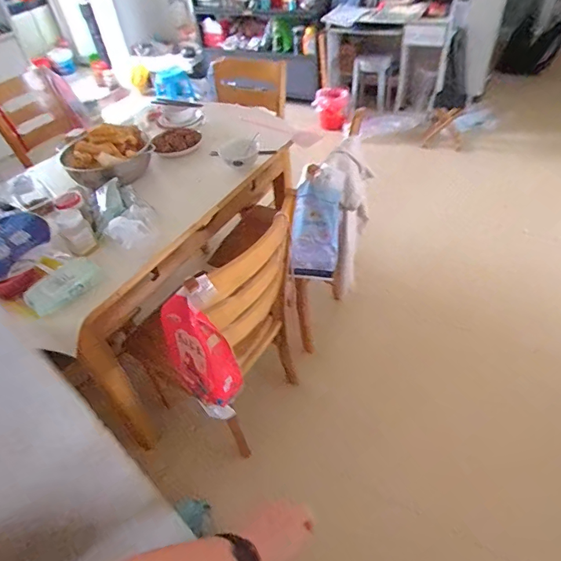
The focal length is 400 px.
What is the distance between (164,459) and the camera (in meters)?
1.46

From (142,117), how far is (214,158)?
52.2 centimetres

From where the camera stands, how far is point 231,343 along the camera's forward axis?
3.508ft

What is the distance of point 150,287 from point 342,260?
626mm

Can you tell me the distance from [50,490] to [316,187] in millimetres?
919

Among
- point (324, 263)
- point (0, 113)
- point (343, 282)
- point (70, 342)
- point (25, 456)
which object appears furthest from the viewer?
point (0, 113)

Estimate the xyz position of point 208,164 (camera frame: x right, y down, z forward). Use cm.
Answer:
(-27.0, -43.3, 150.5)

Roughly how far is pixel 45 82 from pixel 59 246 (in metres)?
1.25

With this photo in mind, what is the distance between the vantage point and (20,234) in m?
1.05

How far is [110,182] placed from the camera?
1270mm

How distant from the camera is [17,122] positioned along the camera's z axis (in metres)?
2.13

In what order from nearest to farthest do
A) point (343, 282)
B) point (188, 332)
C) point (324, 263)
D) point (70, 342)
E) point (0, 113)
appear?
point (188, 332), point (70, 342), point (324, 263), point (343, 282), point (0, 113)

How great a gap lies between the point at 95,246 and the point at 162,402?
2.015 ft

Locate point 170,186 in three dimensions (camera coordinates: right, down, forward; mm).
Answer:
(-416, -355, 1523)

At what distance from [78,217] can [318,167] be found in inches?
26.13

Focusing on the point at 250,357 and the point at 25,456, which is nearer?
the point at 25,456

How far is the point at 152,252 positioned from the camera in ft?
3.83

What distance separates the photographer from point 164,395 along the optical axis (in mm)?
1415

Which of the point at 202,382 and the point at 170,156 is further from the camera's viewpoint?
the point at 170,156

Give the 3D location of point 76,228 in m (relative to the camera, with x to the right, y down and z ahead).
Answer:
(-0.552, -0.140, 1.085)

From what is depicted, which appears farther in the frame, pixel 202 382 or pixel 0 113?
pixel 0 113

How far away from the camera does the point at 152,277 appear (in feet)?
4.05

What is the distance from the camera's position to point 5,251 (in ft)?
3.42
